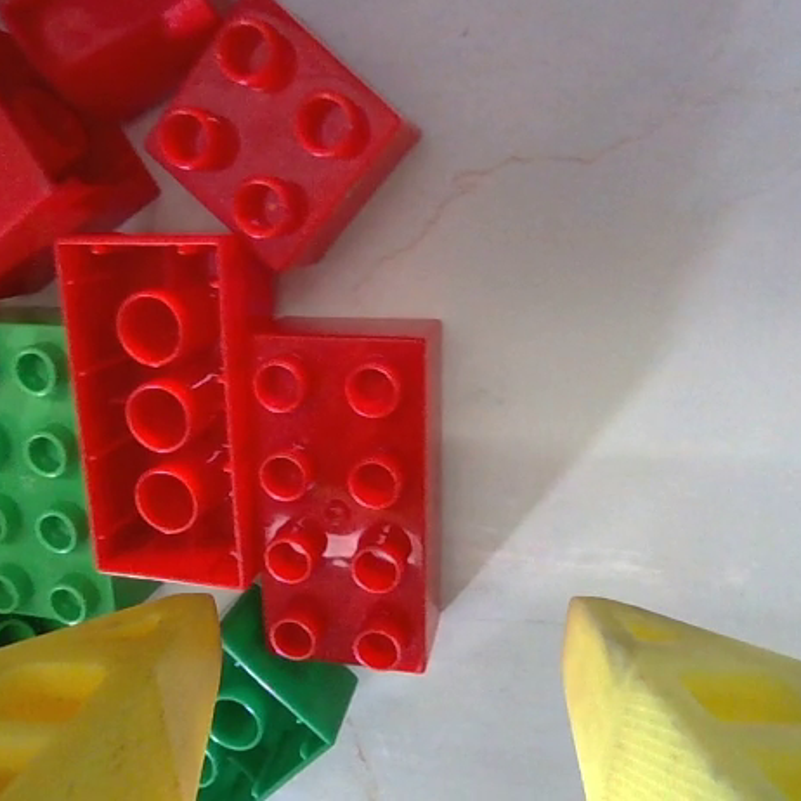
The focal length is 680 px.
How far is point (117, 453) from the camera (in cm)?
12.6
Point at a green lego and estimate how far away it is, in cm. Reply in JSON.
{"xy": [280, 706], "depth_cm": 13.4}
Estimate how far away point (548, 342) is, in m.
0.12
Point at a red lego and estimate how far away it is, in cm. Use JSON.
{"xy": [273, 134], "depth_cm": 10.5}
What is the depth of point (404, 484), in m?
0.12
